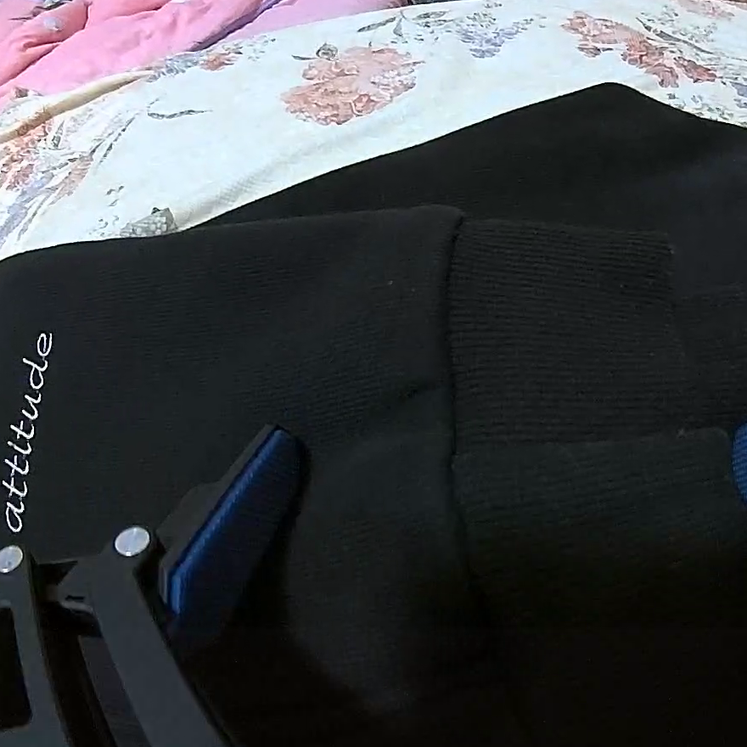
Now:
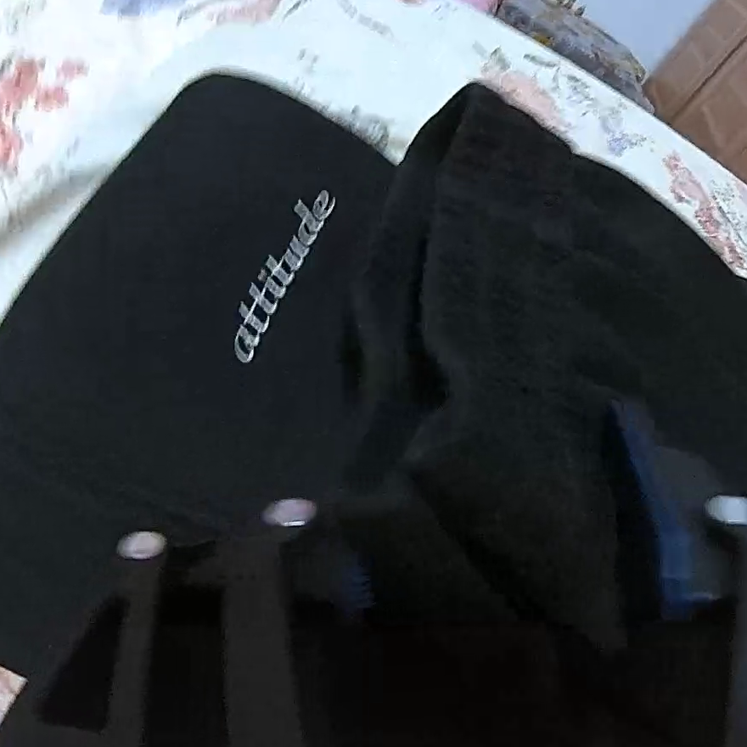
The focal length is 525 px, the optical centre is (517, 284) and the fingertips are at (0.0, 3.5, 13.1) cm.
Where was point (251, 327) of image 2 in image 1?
[15, 496]
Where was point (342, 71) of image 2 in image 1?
[147, 179]
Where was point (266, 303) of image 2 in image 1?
[20, 466]
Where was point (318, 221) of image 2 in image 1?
[43, 365]
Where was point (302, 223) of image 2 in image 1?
[31, 374]
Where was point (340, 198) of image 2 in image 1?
[58, 330]
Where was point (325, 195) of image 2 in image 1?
[43, 337]
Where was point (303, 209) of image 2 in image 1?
[27, 362]
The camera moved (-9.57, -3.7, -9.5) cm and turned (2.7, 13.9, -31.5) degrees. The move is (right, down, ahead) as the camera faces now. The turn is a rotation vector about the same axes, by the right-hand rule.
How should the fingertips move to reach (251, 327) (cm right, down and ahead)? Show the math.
Match in image 1: (15, 496)
Lens distortion: too large to triangulate
Depth ≈ 14.2 cm
Right of the camera ≈ -7.9 cm
Down from the camera ≈ 1.3 cm
From the fingertips = (right, down, depth) − fingertips = (-7.9, 1.3, 14.2) − (0.0, 3.5, 13.1) = (-7.9, -2.2, 1.1) cm
Between the fingers? no
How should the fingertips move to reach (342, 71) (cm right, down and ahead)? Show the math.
Match in image 1: (147, 179)
Lens distortion: too large to triangulate
Depth ≈ 28.8 cm
Right of the camera ≈ -10.6 cm
Down from the camera ≈ -13.0 cm
From the fingertips = (right, down, depth) − fingertips = (-10.6, -13.0, 28.8) − (0.0, 3.5, 13.1) = (-10.6, -16.5, 15.7) cm
Between the fingers? no
